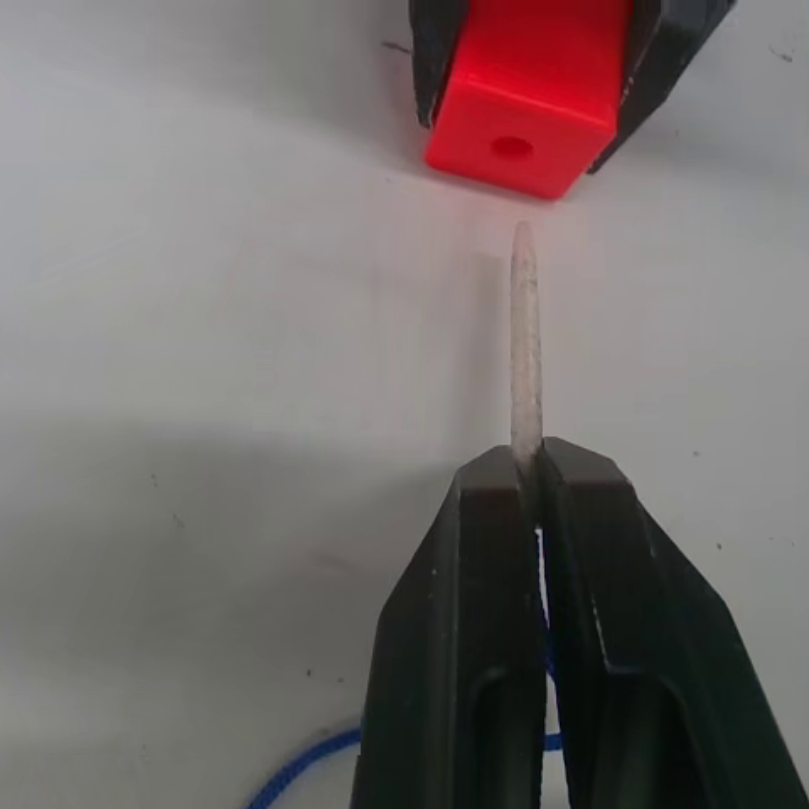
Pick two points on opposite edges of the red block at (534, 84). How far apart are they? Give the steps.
Real size ≈ 2.7 cm
Edges: (453, 63), (618, 107)
Size in pixels = √((618 − 453)² + (107 − 63)²) = 171 px
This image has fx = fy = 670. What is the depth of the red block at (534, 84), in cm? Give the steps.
Depth = focal length × real size / size in pixels = 670 × 2.7 / 171 = 10.6 cm
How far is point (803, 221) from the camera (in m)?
0.147
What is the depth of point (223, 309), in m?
0.110
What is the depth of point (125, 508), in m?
0.100
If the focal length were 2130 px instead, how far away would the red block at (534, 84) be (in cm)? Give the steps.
Depth = focal length × real size / size in pixels = 2130 × 2.7 / 171 = 33.6 cm
